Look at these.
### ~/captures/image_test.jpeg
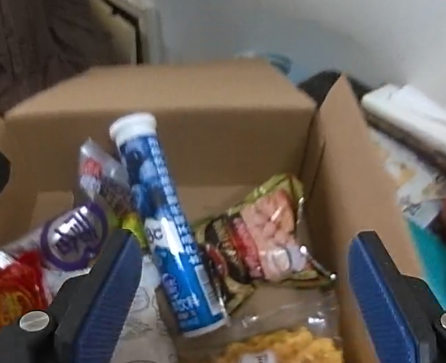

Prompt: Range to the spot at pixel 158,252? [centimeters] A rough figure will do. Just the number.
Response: 25

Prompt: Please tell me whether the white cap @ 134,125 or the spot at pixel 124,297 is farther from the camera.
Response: white cap @ 134,125

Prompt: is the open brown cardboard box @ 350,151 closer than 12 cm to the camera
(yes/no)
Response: No

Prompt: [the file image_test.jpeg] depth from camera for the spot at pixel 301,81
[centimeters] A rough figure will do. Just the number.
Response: 55

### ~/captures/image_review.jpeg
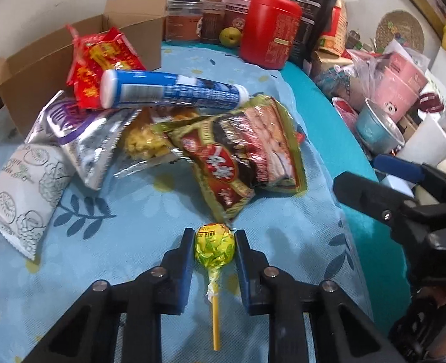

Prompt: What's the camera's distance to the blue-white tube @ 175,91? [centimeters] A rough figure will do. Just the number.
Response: 13

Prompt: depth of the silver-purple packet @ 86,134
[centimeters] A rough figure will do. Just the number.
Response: 11

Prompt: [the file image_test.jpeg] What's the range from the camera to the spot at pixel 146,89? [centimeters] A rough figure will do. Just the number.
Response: 34

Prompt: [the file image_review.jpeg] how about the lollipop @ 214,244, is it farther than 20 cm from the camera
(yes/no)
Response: No

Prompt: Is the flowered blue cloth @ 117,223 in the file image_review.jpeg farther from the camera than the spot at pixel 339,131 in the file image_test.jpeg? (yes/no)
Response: No

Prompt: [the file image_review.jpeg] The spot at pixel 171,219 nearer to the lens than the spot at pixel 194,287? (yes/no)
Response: No

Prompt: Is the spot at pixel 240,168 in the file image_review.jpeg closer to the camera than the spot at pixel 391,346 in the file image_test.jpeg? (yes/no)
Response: No

